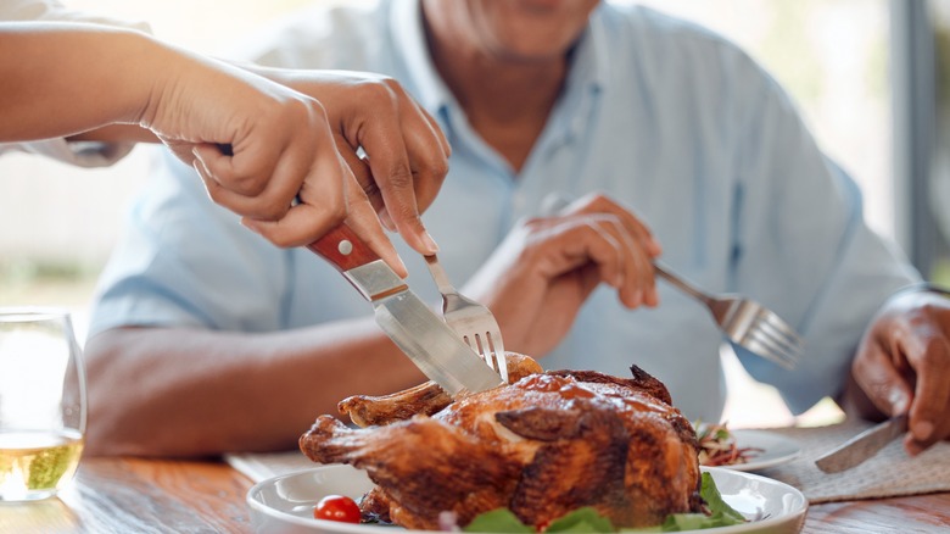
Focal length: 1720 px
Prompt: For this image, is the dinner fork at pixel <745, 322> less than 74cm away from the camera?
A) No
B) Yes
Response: A)

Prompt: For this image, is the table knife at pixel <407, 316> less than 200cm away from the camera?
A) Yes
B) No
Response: A)

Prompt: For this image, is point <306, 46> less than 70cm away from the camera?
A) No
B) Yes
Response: A)

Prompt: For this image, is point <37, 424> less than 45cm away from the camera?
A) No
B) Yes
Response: A)

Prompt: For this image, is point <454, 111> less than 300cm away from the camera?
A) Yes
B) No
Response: A)

